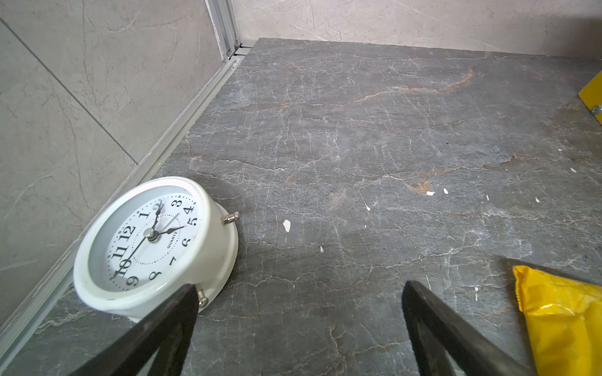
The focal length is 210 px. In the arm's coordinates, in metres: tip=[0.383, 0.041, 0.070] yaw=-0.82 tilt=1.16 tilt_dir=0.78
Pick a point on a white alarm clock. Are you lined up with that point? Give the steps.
White alarm clock: at (161, 240)
Where the gripper would land, going straight down: (304, 321)
Gap right in the picture ≈ -0.088 m
Gap up in the picture ≈ 0.037 m
Picture right, in the arm's axes = (cos(yaw), sin(yaw)) = (cos(-0.82), sin(-0.82)) = (0.682, -0.731)
Picture up, in the arm's axes = (-sin(yaw), cos(yaw)) = (0.731, 0.682)
Move = gap right * picture right + gap up * picture up = -0.088 * (0.682, -0.731) + 0.037 * (0.731, 0.682) = (-0.033, 0.090) m
New position = tip + move = (0.383, 0.041) + (-0.033, 0.090) = (0.350, 0.131) m
Length of the move = sqrt((-0.033)^2 + 0.090^2) = 0.096 m
Lined up (within 0.02 m)? 0.096 >= 0.02, so no
